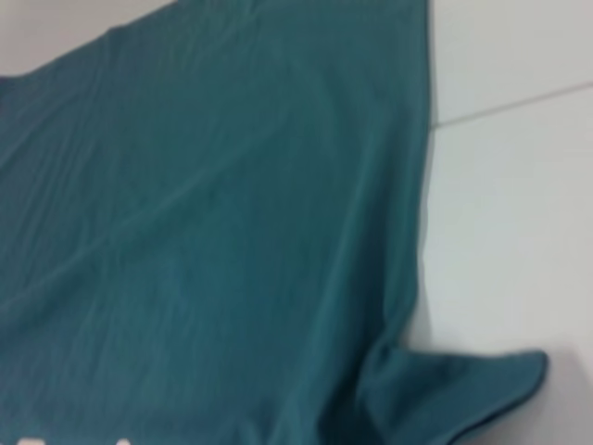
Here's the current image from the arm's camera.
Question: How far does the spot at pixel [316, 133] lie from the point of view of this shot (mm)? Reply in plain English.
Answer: Roughly 401 mm.

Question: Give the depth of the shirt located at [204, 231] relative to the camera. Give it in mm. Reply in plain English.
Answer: Roughly 399 mm.

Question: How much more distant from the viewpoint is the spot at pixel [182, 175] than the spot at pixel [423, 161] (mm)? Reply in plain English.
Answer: Roughly 106 mm farther from the camera.

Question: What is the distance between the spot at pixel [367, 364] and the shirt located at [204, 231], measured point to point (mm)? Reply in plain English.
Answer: approx 170 mm

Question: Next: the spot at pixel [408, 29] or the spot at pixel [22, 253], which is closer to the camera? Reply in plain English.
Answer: Closer: the spot at pixel [408, 29]

